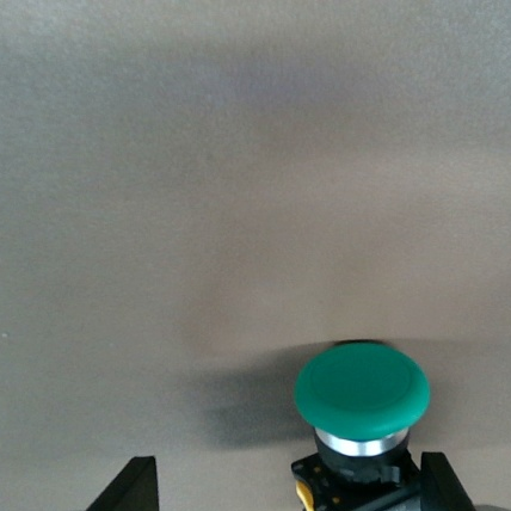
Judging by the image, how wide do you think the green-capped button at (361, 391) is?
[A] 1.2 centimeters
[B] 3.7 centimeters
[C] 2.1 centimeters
[B] 3.7 centimeters

